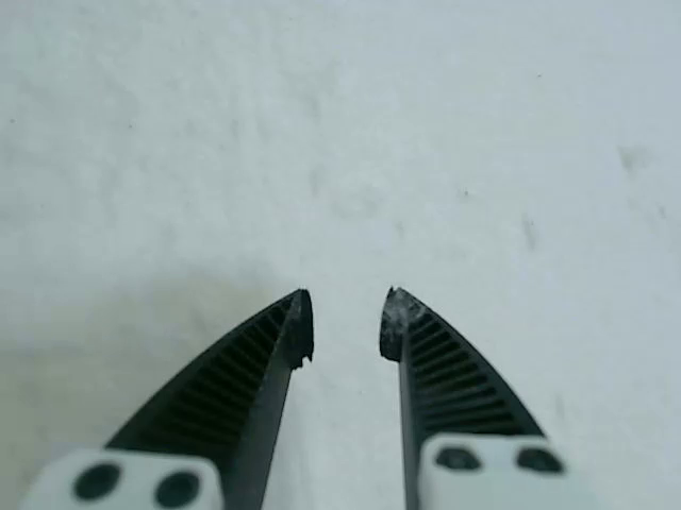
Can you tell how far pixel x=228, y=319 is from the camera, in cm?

The distance from the camera to pixel x=228, y=319 is 16.3 cm.

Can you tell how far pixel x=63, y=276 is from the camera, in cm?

The distance from the camera to pixel x=63, y=276 is 14.6 cm.

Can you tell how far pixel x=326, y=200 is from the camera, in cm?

The distance from the camera to pixel x=326, y=200 is 18.5 cm.

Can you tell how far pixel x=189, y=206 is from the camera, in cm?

The distance from the camera to pixel x=189, y=206 is 16.6 cm.

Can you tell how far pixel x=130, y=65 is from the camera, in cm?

The distance from the camera to pixel x=130, y=65 is 16.9 cm.

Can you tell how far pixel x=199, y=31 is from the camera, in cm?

The distance from the camera to pixel x=199, y=31 is 18.1 cm.

